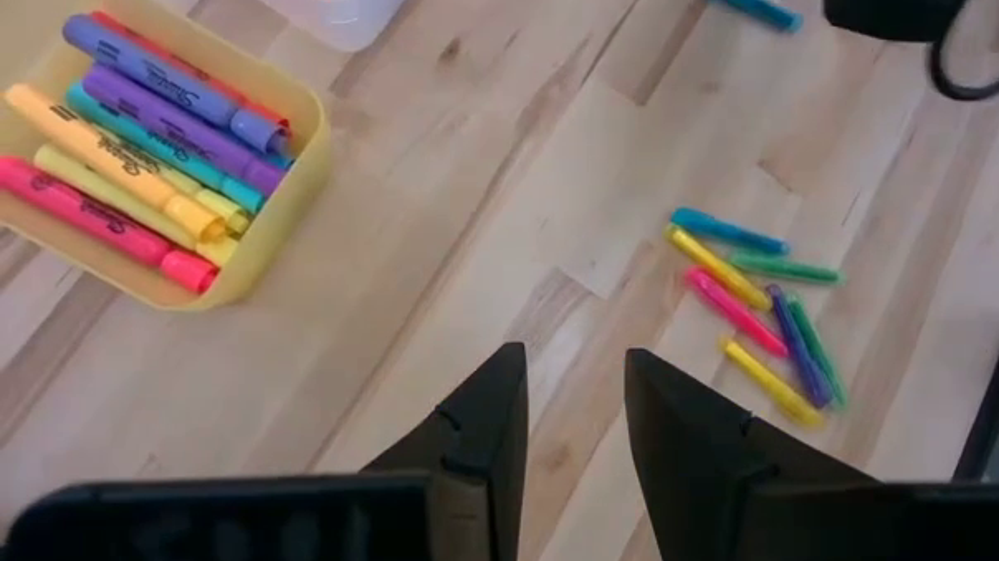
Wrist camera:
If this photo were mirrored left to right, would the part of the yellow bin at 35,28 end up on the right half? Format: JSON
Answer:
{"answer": "yes"}
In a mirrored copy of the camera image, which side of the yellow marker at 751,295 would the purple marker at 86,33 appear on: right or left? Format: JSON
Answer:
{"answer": "right"}
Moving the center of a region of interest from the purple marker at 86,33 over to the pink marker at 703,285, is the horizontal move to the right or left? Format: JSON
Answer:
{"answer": "right"}
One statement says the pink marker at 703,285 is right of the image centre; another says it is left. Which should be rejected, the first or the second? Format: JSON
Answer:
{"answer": "the second"}
